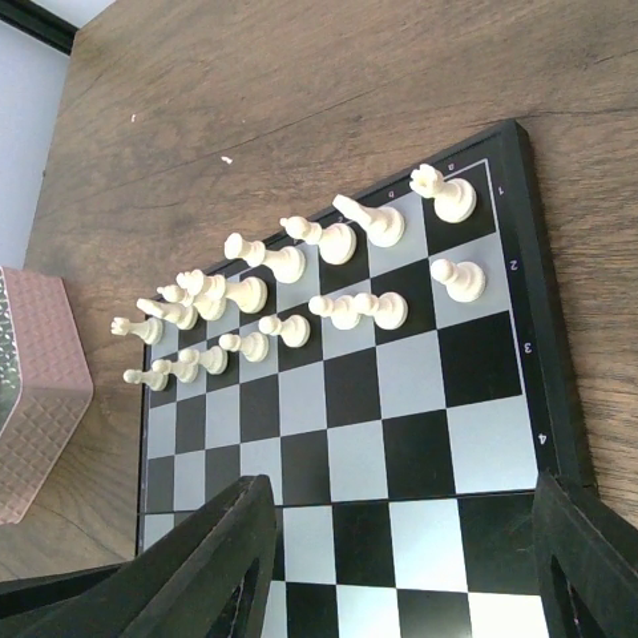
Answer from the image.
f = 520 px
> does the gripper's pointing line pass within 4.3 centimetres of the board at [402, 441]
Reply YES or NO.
NO
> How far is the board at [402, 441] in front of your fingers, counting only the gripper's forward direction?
Approximately 9.7 centimetres.
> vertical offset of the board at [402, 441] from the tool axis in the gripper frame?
Down 6.2 centimetres.
